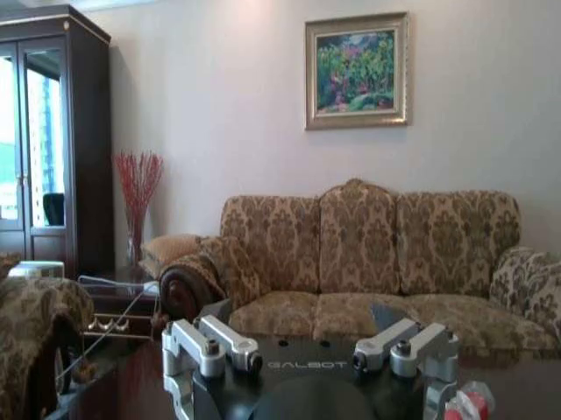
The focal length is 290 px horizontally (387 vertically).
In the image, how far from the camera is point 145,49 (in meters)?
2.52

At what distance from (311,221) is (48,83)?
218.7 cm

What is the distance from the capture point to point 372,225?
1.93 meters

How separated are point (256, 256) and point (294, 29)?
1402 millimetres

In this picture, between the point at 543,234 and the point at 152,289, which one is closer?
the point at 152,289

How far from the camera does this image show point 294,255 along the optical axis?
6.450 feet

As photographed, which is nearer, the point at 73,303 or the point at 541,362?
the point at 541,362

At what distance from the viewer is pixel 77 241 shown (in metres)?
2.20

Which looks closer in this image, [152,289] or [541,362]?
[541,362]

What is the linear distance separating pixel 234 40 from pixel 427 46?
1522mm

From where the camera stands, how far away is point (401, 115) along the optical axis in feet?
7.11

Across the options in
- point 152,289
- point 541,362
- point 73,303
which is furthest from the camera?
point 152,289

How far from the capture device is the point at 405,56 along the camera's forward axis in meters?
2.14

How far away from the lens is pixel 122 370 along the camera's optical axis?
2.843 ft

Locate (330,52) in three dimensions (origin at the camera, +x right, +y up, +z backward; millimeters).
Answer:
(377, 950, -2237)

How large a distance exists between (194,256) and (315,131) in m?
1.22

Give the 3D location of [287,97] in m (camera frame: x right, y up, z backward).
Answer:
(0.033, 0.704, -2.314)

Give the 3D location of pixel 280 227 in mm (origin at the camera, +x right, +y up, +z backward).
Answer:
(-14, -80, -2011)

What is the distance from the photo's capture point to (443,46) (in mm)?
2117

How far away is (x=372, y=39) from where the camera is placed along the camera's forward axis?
2185mm

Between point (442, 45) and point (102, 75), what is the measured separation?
278.8cm

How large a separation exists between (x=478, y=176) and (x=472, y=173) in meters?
0.04

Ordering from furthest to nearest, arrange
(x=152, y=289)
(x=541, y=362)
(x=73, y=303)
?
(x=152, y=289) > (x=73, y=303) > (x=541, y=362)
